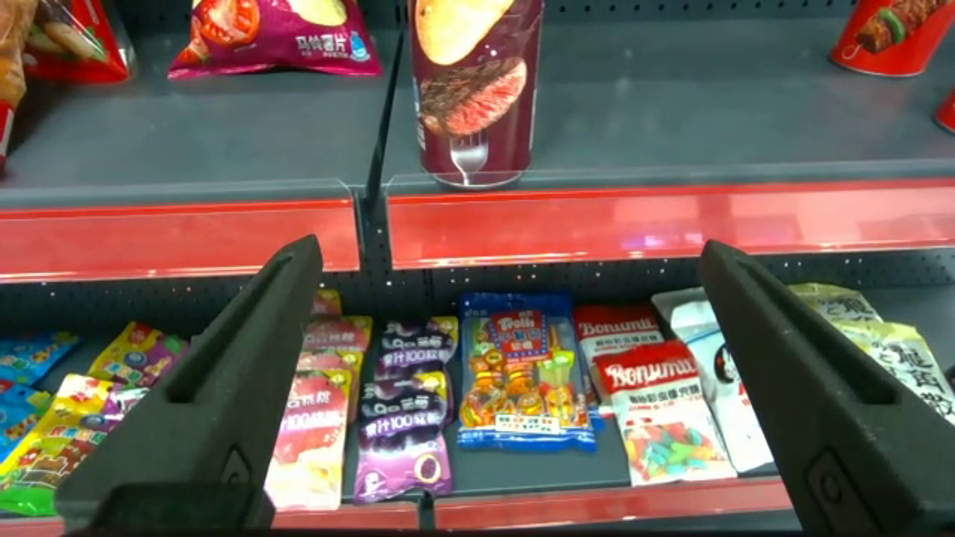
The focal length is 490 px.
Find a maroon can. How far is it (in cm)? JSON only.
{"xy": [475, 36], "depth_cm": 21.4}
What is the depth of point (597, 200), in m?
0.27
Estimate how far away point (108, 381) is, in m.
0.65
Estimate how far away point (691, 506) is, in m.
0.57
